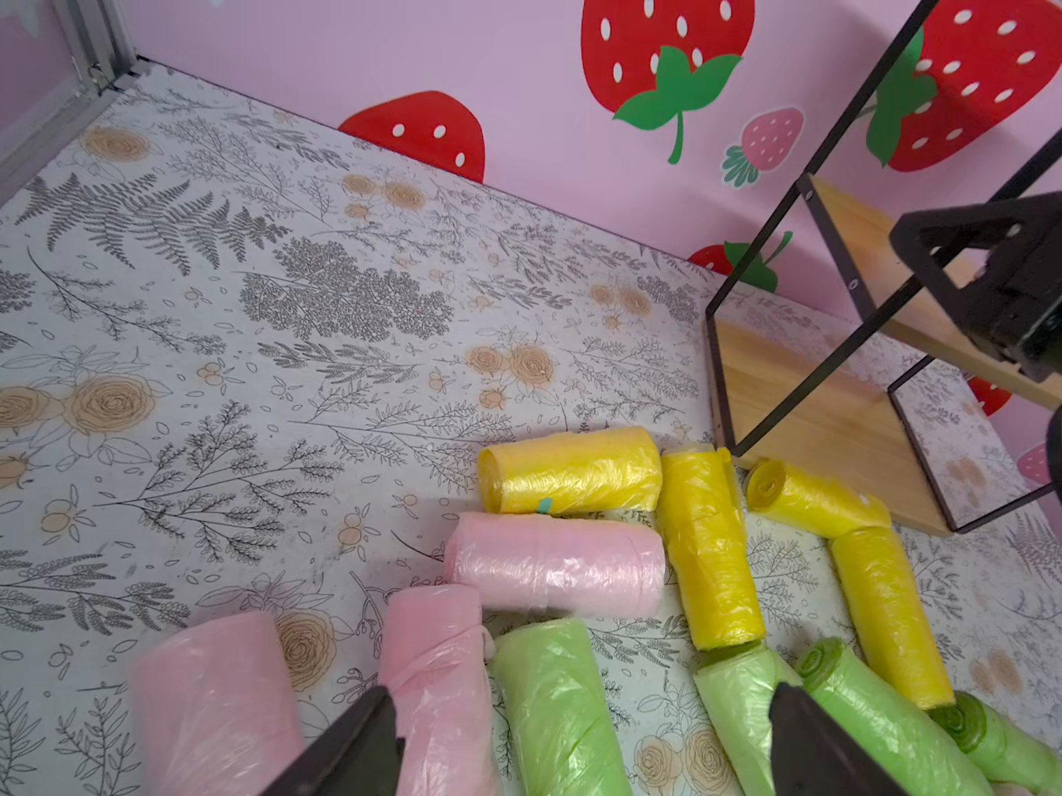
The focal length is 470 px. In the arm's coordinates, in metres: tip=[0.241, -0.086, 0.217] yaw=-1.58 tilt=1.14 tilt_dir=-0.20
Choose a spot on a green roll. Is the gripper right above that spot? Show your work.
Green roll: pixel (545, 669)
Where the gripper would land: (464, 760)
Gap right in the picture ≈ 0.038 m
Gap up in the picture ≈ 0.038 m
Picture right, in the arm's axes = (cos(yaw), sin(yaw)) = (cos(-1.58), sin(-1.58)) = (-0.009, -1.000)
Picture up, in the arm's axes = (-sin(yaw), cos(yaw)) = (1.000, -0.009)
Move = gap right × picture right + gap up × picture up = 0.038 × (-0.009, -1.000) + 0.038 × (1.000, -0.009) = (0.038, -0.038) m
New position = tip + move = (0.241, -0.086) + (0.038, -0.038) = (0.279, -0.124) m
Length of the move = √(0.038² + (-0.038)²) = 0.054 m
Lined up (within 0.02 m)? 0.054 ≥ 0.02, so no
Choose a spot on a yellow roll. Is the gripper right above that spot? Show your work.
Yellow roll: pixel (568, 470)
Where the gripper would land: (464, 760)
Gap right in the picture ≈ 0.046 m
Gap up in the picture ≈ 0.155 m
Picture right, in the arm's axes = (cos(yaw), sin(yaw)) = (cos(-1.58), sin(-1.58)) = (-0.009, -1.000)
Picture up, in the arm's axes = (-sin(yaw), cos(yaw)) = (1.000, -0.009)
Move = gap right × picture right + gap up × picture up = 0.046 × (-0.009, -1.000) + 0.155 × (1.000, -0.009) = (0.155, -0.047) m
New position = tip + move = (0.241, -0.086) + (0.155, -0.047) = (0.396, -0.133) m
Length of the move = √(0.155² + (-0.047)²) = 0.162 m
Lined up (within 0.02 m)? 0.162 ≥ 0.02, so no
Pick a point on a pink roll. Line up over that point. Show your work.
Pink roll: pixel (582, 567)
Where the gripper would land: (464, 760)
Gap right in the picture ≈ 0.057 m
Gap up in the picture ≈ 0.095 m
Picture right, in the arm's axes = (cos(yaw), sin(yaw)) = (cos(-1.58), sin(-1.58)) = (-0.009, -1.000)
Picture up, in the arm's axes = (-sin(yaw), cos(yaw)) = (1.000, -0.009)
Move = gap right × picture right + gap up × picture up = 0.057 × (-0.009, -1.000) + 0.095 × (1.000, -0.009) = (0.094, -0.058) m
New position = tip + move = (0.241, -0.086) + (0.094, -0.058) = (0.335, -0.144) m
Length of the move = √(0.094² + (-0.058)²) = 0.110 m
Lined up before moving (within 0.02 m)? 0.110 ≥ 0.02, so no
